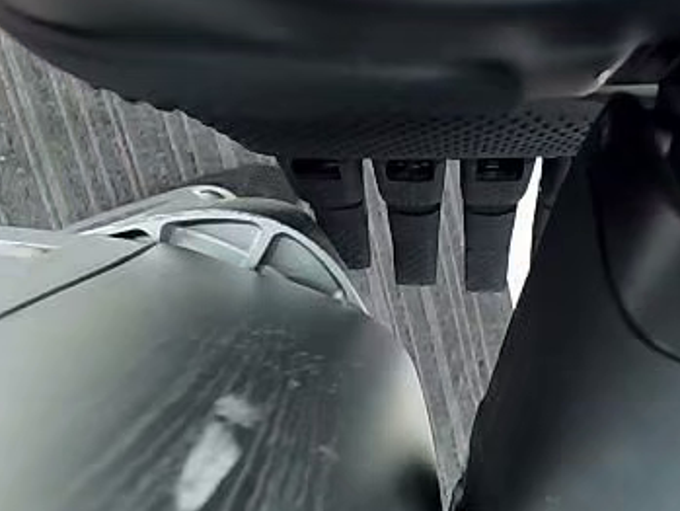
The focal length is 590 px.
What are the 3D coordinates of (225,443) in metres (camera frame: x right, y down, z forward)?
(-0.014, 0.025, 0.082)

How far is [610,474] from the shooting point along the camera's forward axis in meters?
0.064

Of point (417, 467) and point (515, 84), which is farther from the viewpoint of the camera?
point (417, 467)

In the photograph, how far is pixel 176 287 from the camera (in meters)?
0.107

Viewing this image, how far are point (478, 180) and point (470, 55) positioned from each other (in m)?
0.076

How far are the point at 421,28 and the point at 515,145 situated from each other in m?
0.048

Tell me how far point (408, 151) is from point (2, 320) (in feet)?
0.209

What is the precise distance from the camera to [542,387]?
0.223ft

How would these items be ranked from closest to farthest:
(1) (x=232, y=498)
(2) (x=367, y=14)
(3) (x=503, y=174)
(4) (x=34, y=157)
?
(2) (x=367, y=14)
(1) (x=232, y=498)
(3) (x=503, y=174)
(4) (x=34, y=157)

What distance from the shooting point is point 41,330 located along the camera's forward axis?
90 millimetres

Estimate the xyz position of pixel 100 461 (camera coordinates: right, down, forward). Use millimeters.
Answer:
(-27, 24, 75)

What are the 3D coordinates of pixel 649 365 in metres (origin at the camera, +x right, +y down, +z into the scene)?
(0.032, 0.011, 0.055)

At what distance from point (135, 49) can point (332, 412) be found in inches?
2.21

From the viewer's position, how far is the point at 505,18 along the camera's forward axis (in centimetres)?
5.0

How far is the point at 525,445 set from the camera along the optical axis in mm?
72

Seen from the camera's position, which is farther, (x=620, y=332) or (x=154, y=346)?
(x=154, y=346)

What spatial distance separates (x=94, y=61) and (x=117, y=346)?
0.041m

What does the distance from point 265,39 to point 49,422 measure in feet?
0.170

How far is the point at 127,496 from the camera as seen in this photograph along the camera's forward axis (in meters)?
0.073

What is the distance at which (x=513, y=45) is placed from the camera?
54 mm

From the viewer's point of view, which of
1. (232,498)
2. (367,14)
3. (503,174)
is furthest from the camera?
(503,174)

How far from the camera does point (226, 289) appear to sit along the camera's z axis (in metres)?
0.111
